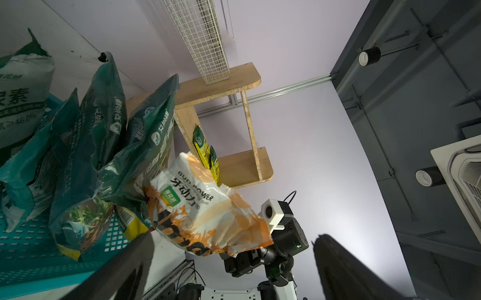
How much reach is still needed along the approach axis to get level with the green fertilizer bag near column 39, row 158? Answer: 0.12m along the approach axis.
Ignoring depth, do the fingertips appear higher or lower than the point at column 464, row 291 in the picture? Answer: In the picture, the fingertips appear higher than the point at column 464, row 291.
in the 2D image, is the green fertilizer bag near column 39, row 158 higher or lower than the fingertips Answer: In the 2D image, the green fertilizer bag near column 39, row 158 appears higher than the fingertips.
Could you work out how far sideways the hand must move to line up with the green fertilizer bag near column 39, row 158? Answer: 0.25m to the left to line up with the green fertilizer bag near column 39, row 158.
